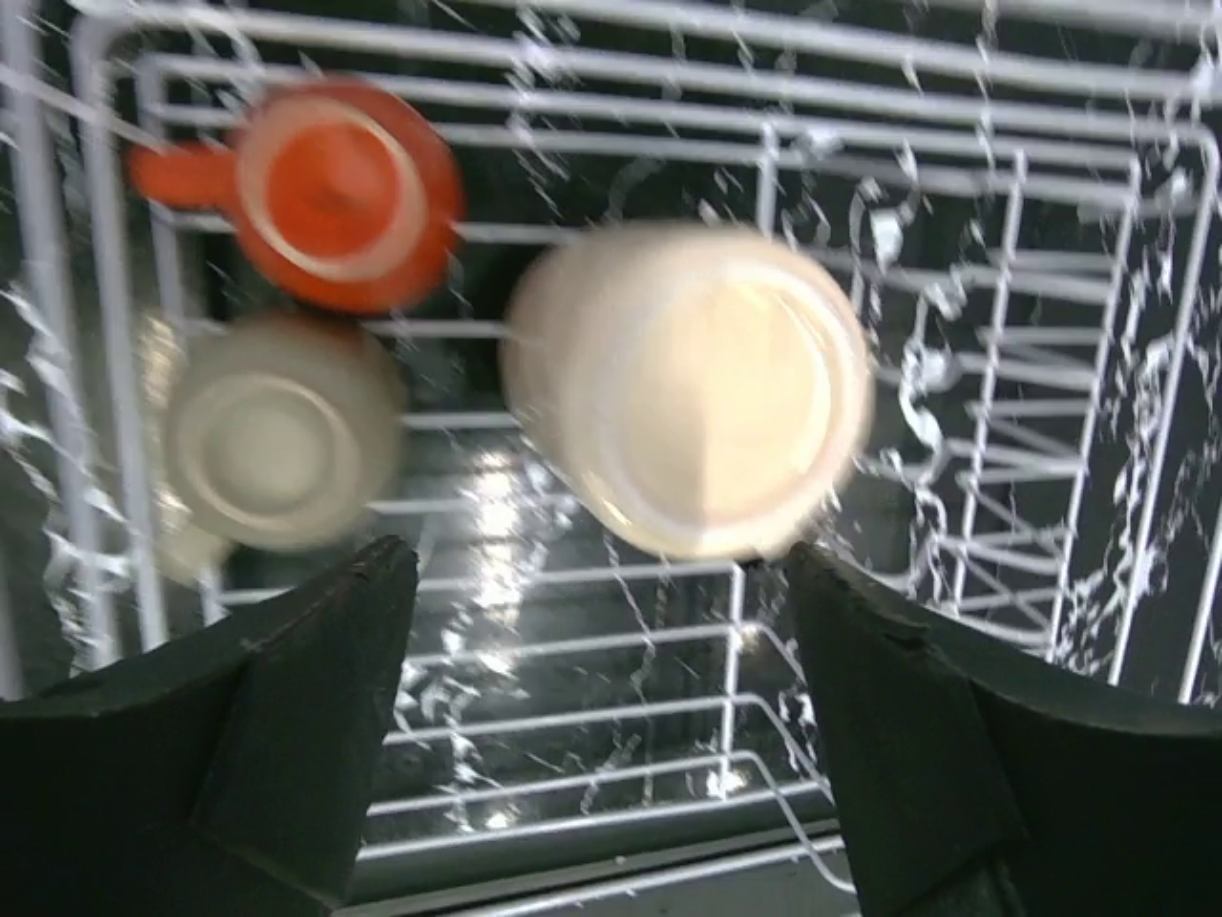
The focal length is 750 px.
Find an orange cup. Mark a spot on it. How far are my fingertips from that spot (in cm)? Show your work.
Where the fingertips would meet: pixel (604, 562), depth ~ 14.9 cm
Orange cup: pixel (337, 186), depth ~ 17.4 cm
Forward = object depth - fingertip depth = 17.4 - 14.9 = 2.5 cm
Right of the fingertips ~ -6.3 cm
Down from the fingertips ~ -8.5 cm
Total distance = sqrt(forward**2 + right**2 + down**2) = sqrt(2.5**2 + (-6.3)**2 + (-8.5)**2) = 10.9 cm
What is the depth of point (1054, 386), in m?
0.35
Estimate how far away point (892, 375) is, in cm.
32.2
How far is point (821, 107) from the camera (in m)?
0.29
